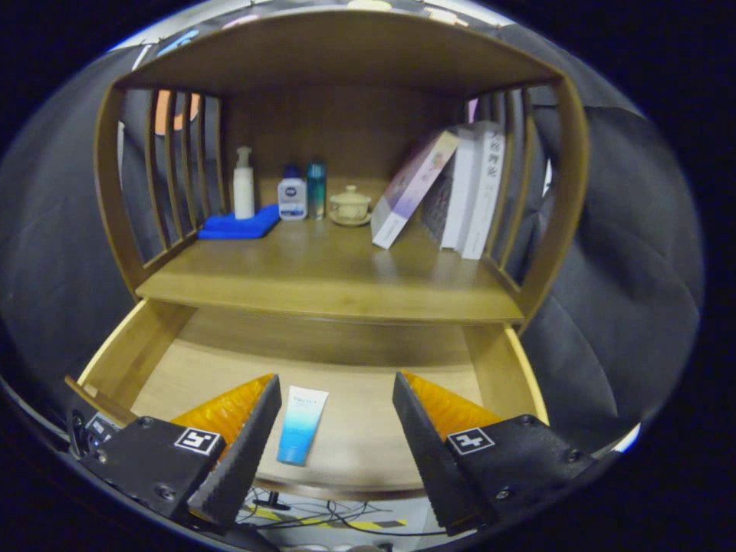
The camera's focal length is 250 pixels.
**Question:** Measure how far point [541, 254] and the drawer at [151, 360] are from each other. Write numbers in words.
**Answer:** Fifty-six centimetres.

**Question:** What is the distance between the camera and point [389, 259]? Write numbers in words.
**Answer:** Thirty-eight centimetres.

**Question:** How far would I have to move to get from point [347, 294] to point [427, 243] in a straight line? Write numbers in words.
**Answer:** Twenty-three centimetres.

